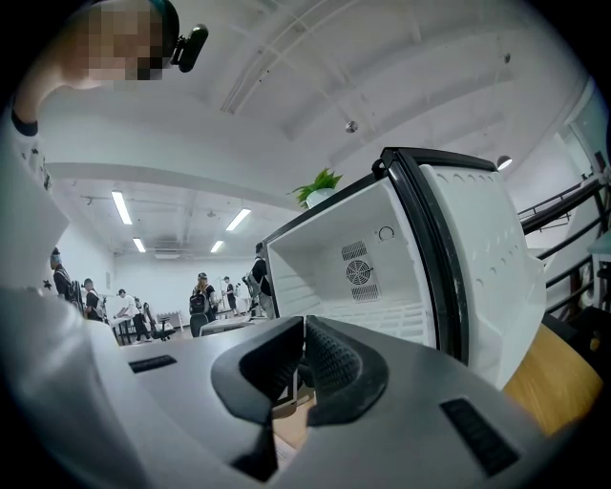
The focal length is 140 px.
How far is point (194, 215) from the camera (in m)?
2.979
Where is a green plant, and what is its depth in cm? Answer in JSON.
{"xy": [326, 180], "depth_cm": 41.4}
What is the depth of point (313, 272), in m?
0.543
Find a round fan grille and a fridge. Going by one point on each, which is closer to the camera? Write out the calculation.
Round fan grille: pixel (357, 272), depth ≈ 45.0 cm
Fridge: pixel (416, 253), depth ≈ 19.0 cm
Comparison: 19.0 < 45.0
Answer: fridge
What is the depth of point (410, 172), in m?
0.160
